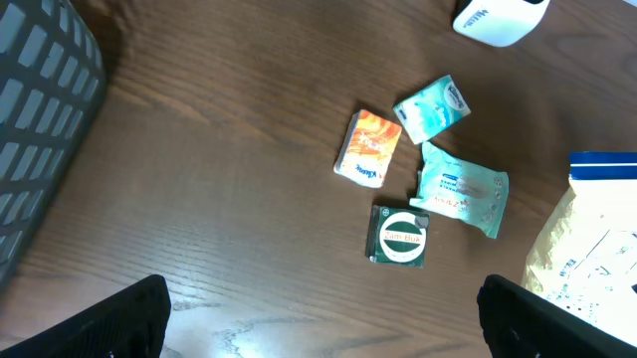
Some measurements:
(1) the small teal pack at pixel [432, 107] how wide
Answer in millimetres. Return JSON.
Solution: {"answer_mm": 52}
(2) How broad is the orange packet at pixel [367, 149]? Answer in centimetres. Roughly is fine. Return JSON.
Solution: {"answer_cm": 6}
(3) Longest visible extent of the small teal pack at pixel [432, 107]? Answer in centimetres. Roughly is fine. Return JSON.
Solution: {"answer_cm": 8}
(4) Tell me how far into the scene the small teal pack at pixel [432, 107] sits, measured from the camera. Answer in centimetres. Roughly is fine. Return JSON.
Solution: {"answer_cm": 37}
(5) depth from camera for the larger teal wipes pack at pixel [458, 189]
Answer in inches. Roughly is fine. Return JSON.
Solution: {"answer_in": 15}
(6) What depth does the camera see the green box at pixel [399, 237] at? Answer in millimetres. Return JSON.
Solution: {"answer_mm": 359}
